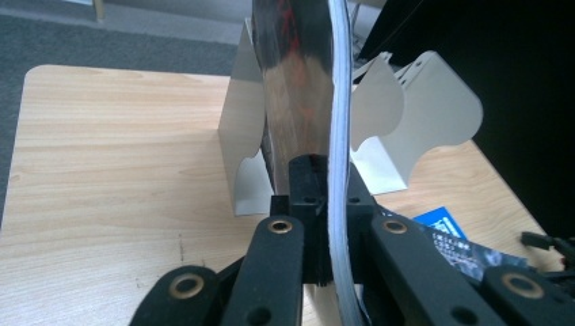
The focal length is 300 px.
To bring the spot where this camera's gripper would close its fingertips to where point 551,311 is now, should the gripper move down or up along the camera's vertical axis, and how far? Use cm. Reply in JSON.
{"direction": "down", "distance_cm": 1.7}

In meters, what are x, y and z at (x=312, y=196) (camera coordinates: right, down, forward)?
(0.007, 0.010, 0.085)

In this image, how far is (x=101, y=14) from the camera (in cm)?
134.2

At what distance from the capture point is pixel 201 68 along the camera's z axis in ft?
4.680

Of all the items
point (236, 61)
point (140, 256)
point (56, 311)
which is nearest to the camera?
point (56, 311)

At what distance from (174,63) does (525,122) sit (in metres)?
1.511

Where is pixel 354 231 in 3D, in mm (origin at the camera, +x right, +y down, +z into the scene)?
(18, 18, 78)

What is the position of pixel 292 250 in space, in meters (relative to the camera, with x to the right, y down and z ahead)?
(0.001, 0.019, 0.064)

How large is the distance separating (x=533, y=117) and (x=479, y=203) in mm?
831

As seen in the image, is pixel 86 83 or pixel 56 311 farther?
pixel 86 83

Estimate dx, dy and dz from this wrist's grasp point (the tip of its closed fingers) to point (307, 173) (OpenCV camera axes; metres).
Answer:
(-0.003, -0.004, -0.015)

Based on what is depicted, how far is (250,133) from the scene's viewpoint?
0.983ft

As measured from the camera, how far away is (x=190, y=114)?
421mm

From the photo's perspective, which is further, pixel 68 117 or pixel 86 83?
pixel 86 83

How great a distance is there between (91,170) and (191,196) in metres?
0.112

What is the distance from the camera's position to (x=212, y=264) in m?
0.316

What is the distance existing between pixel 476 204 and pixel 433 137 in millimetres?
198

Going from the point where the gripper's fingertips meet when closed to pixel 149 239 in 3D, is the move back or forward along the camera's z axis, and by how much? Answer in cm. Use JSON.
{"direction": "forward", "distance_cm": 19.4}

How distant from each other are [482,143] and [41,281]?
1504 mm

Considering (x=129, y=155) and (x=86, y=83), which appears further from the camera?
(x=86, y=83)

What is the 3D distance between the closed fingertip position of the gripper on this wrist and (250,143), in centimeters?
19.4

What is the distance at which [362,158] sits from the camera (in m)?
0.497

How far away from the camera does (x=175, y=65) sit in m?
1.377

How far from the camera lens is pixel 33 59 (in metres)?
1.126

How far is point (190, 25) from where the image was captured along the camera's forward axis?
5.195 feet

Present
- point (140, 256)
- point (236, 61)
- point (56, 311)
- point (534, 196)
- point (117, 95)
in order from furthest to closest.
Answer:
point (534, 196) → point (117, 95) → point (236, 61) → point (140, 256) → point (56, 311)

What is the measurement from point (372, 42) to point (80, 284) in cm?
174.2
